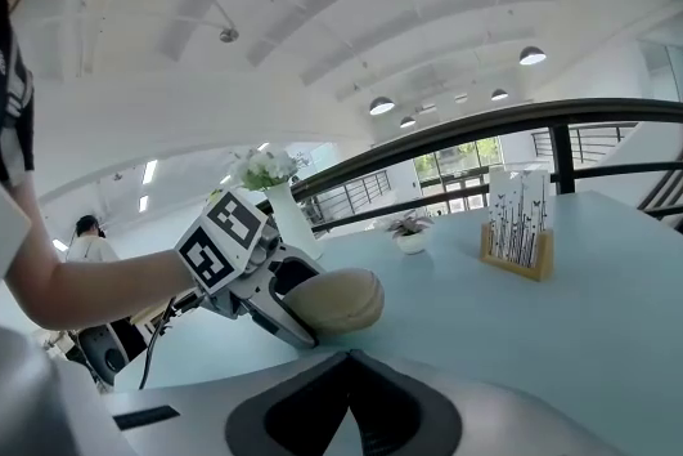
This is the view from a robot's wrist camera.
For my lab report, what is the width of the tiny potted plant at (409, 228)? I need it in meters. 0.075 m
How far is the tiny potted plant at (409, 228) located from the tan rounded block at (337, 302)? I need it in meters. 0.228 m
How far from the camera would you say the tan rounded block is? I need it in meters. 0.188 m
